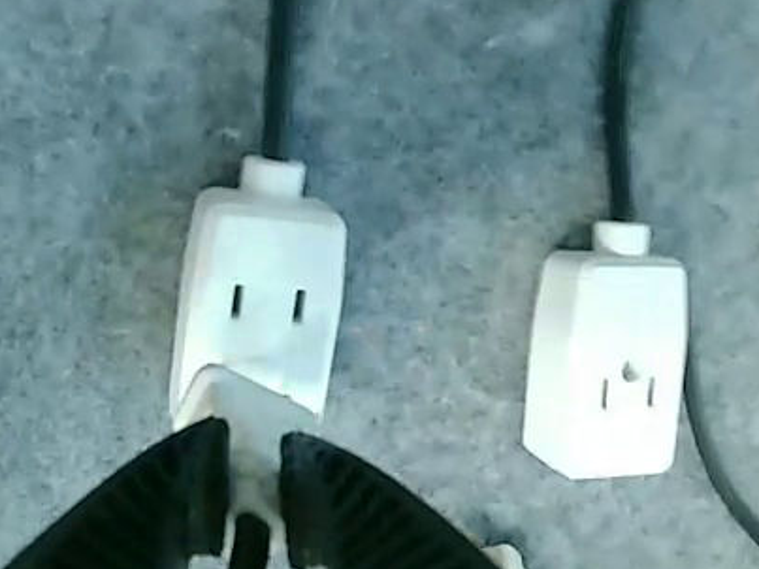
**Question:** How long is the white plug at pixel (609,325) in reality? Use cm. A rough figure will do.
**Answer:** 6 cm

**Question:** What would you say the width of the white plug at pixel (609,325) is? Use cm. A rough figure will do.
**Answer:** 3 cm

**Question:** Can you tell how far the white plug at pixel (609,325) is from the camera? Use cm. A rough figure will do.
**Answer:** 18 cm

